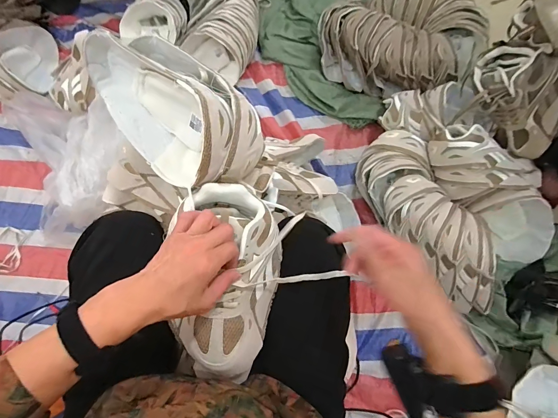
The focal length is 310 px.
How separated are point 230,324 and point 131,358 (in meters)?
0.209

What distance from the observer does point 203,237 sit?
0.339 meters

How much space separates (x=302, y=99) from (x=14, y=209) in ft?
3.056

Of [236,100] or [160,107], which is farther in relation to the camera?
[160,107]

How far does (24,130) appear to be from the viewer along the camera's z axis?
32.59 inches

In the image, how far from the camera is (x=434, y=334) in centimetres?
30.3

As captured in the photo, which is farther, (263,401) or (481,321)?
(481,321)

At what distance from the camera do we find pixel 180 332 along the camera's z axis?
39.8cm

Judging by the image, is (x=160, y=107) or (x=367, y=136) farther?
(x=367, y=136)

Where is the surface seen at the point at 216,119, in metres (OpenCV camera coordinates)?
(-0.074, -0.105, 0.351)

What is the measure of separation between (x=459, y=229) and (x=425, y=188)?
0.115 meters

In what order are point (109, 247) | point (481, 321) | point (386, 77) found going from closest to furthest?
point (109, 247), point (481, 321), point (386, 77)

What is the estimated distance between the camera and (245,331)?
1.274 feet

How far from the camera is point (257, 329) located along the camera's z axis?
0.398 m

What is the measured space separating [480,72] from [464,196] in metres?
0.287

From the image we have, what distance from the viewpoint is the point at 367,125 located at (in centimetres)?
96.2

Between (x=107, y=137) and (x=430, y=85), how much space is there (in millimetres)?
864

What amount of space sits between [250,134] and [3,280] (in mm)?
857

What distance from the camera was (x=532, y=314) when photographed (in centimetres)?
78.9

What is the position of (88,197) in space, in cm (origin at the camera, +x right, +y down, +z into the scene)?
(-45.4, -2.8, 68.7)

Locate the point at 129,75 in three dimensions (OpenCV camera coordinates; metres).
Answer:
(-0.217, -0.193, 0.422)

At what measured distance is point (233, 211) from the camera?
44.6 cm

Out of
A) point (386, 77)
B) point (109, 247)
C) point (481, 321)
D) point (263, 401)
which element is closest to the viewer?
point (263, 401)
